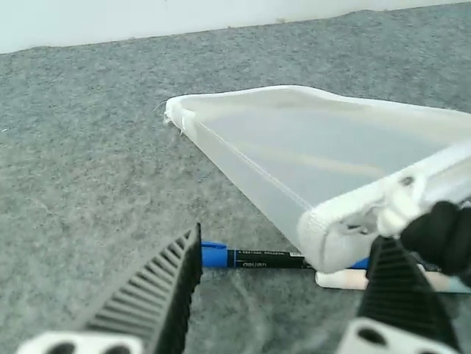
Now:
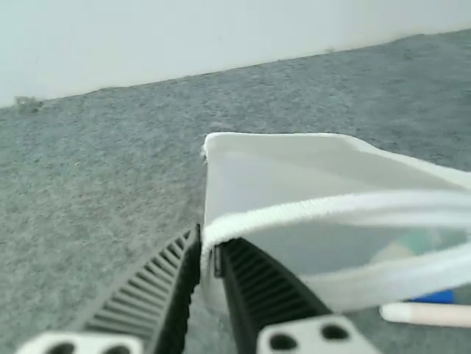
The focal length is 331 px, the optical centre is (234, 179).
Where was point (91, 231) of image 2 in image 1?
[22, 204]
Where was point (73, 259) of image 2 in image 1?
[1, 234]
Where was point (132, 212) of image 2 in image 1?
[69, 183]
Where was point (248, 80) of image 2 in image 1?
[197, 46]
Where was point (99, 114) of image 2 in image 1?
[31, 76]
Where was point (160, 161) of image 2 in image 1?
[101, 130]
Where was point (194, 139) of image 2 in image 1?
[138, 106]
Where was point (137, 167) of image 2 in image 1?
[74, 136]
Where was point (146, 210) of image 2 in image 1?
[85, 182]
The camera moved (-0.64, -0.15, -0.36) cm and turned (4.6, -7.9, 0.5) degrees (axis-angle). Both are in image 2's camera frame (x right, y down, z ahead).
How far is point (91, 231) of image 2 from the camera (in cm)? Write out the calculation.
In image 1: (22, 204)
Lens distortion: small
Without the rotation = (22, 204) rotated by (-4.6, 7.9, -0.5) degrees = (80, 230)
Shift in x = 80 - 91 = -11 px
Pixels from centre = 80 - 234 = -154 px
Depth = (focal length * move right - pixels from centre * move ahead) / shift = (331 * (-0.64) - (-154) * (-0.36)) / (-11) = (-211.84 - 55.44) / (-11) = -267.28 / (-11) = 24.3 cm
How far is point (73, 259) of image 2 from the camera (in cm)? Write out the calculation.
In image 1: (1, 234)
Lens distortion: small
Without the rotation = (1, 234) rotated by (-4.6, 7.9, -0.5) degrees = (61, 258)
Shift in x = 61 - 73 = -12 px
Pixels from centre = 61 - 234 = -173 px
Depth = (focal length * move right - pixels from centre * move ahead) / shift = (331 * (-0.64) - (-173) * (-0.36)) / (-12) = (-211.84 - 62.28) / (-12) = -274.12 / (-12) = 22.8 cm
